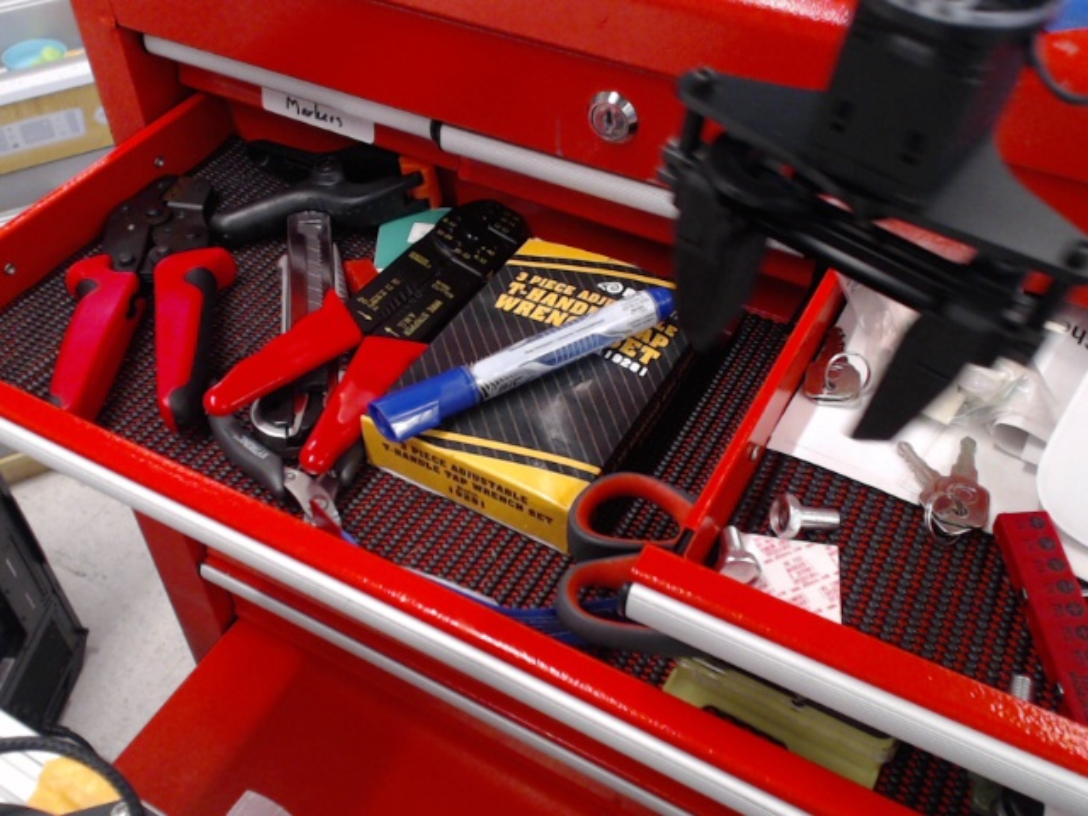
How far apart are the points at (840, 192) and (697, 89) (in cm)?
4.4
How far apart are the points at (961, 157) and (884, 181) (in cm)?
1.7
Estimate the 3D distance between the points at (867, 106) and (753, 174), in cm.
4.5
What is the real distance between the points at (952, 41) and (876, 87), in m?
0.023
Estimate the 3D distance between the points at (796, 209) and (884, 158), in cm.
3.3
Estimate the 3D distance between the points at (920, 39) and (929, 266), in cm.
5.7
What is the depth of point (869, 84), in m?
0.203
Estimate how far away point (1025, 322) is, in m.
0.222
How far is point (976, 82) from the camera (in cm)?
19.0
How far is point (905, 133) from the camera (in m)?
0.204
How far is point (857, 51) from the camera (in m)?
0.200
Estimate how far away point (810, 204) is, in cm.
24.2
